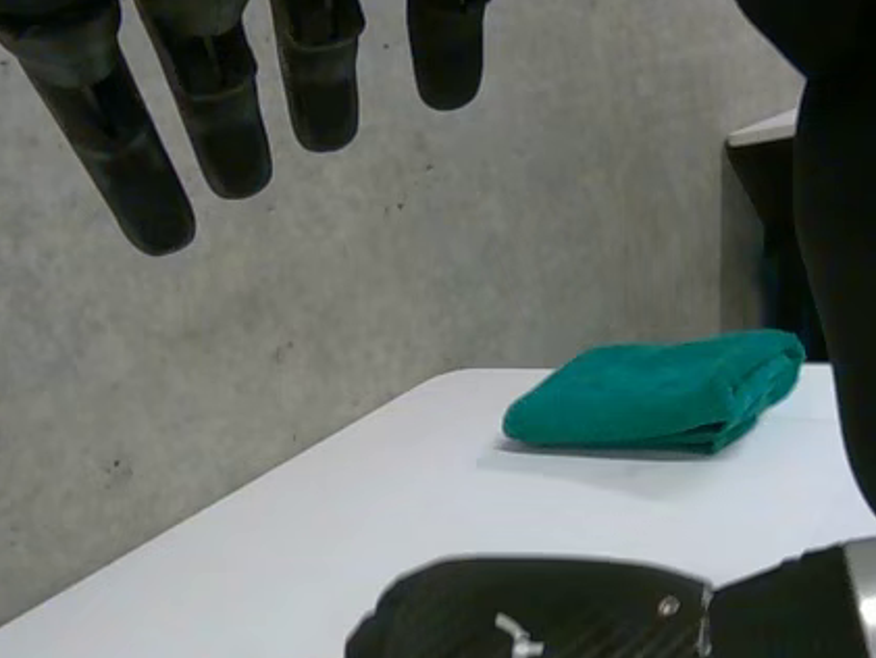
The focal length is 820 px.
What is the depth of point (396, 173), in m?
0.96
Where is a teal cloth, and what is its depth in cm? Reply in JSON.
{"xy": [696, 394], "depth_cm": 61.3}
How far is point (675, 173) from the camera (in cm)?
151.9
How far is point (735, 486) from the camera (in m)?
0.57
